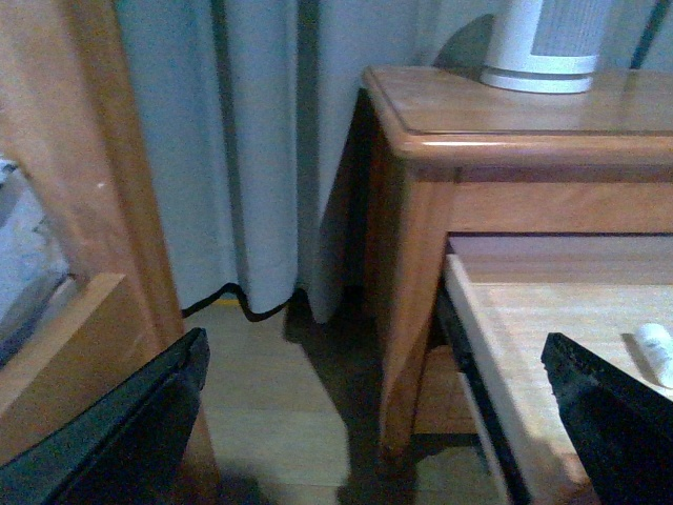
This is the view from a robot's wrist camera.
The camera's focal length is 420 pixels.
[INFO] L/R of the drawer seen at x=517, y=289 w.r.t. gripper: Right
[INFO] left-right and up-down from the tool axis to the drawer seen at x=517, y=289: Right: 14.4 centimetres, then down: 12.8 centimetres
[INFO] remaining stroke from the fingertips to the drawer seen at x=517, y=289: 21.2 centimetres
